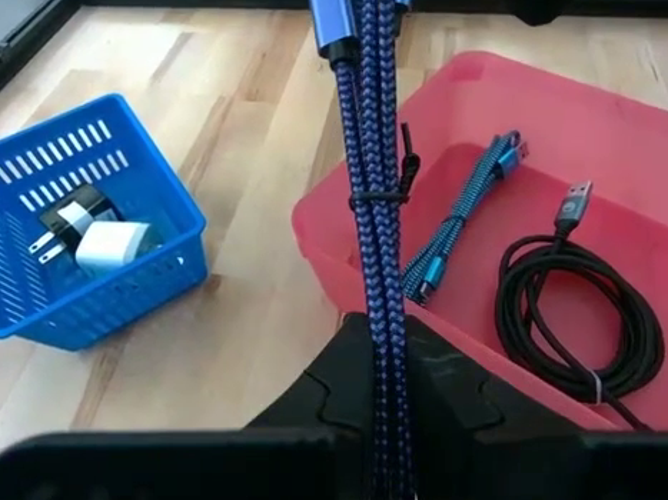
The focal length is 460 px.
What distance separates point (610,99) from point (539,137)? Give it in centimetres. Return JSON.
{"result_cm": 5}

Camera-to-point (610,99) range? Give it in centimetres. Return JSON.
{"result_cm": 27}

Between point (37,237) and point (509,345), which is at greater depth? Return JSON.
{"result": "point (37,237)"}

